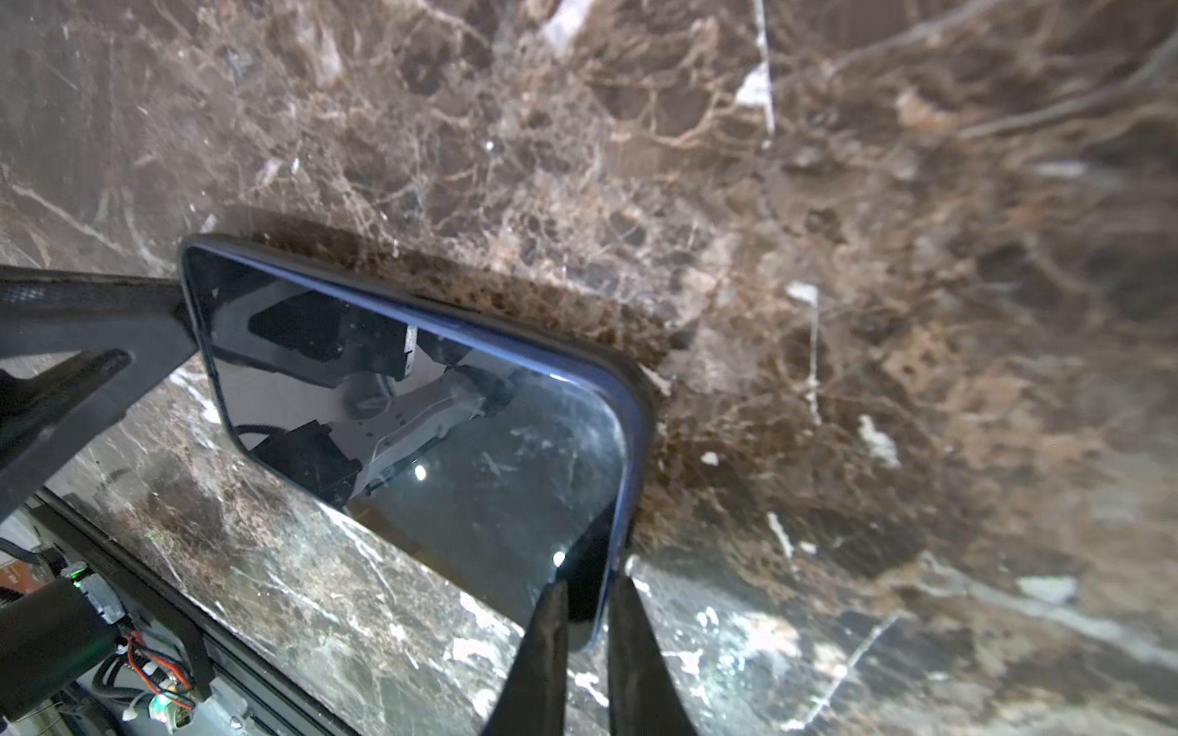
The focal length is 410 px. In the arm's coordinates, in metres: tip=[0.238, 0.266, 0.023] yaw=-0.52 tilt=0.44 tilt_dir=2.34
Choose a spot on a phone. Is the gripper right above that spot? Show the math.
Phone: pixel (464, 427)
Where the gripper would land: (586, 596)
Error right in the image ≈ -0.031 m
Error up in the image ≈ 0.034 m
Image right, in the arm's axes = (cos(yaw), sin(yaw)) = (cos(-0.52), sin(-0.52)) = (0.868, -0.497)
Image up, in the arm's axes = (-sin(yaw), cos(yaw)) = (0.497, 0.868)
Move = error right × image right + error up × image up = -0.031 × (0.868, -0.497) + 0.034 × (0.497, 0.868) = (-0.010, 0.045) m
New position = tip + move = (0.238, 0.266) + (-0.010, 0.045) = (0.228, 0.311) m
Distance to move = √((-0.010)² + 0.045²) = 0.046 m
Lined up (within 0.02 m)? 0.046 ≥ 0.02, so no
